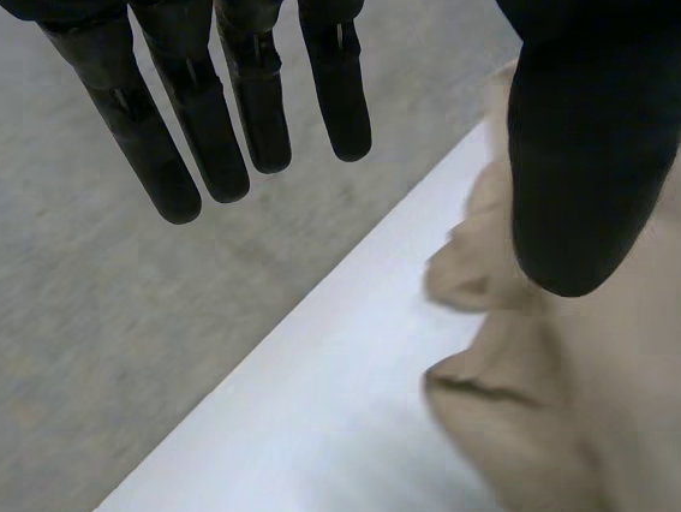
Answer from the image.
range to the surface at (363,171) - 77.7 cm
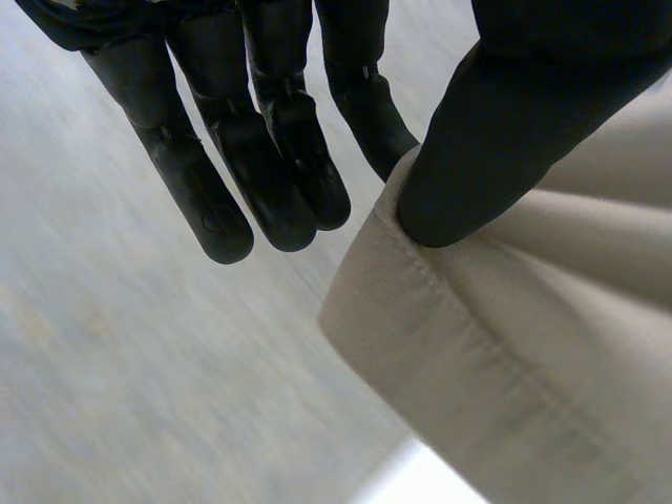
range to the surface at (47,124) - 54.0 cm
